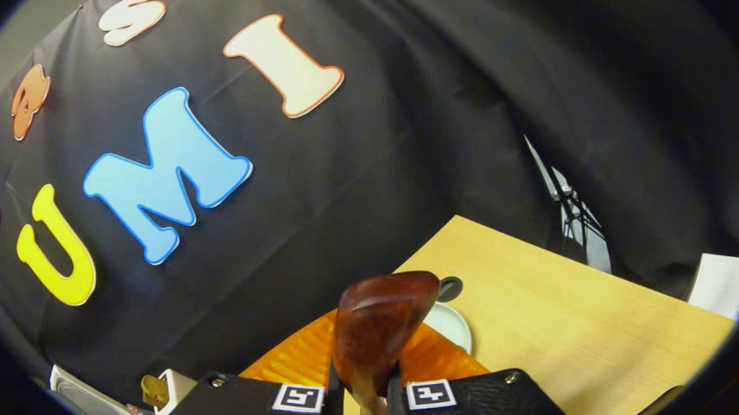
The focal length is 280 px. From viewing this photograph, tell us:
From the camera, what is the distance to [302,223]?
1.916 feet

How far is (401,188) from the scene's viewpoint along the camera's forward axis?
2.055 feet

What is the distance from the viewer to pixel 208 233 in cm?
52.2

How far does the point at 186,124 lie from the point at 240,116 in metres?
0.125

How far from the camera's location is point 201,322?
1.738 feet

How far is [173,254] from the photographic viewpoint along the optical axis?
49.5cm

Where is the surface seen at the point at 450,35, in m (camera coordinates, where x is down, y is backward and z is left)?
(-0.437, -0.495, -0.188)

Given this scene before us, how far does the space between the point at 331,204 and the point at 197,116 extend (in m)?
0.373

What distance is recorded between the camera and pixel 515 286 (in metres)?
0.356

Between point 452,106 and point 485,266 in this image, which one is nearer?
point 485,266

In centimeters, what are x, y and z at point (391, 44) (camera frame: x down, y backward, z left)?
(-44.1, -55.7, -5.6)

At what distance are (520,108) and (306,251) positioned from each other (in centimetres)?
59.8

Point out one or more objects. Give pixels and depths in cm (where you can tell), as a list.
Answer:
- white toaster [176, 388]
- reddish-brown wooden spoon [380, 330]: 7.0 cm

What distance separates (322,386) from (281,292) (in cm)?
57.5

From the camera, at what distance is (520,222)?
0.670 m

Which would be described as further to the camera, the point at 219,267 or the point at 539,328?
the point at 219,267

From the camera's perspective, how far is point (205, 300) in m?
0.531
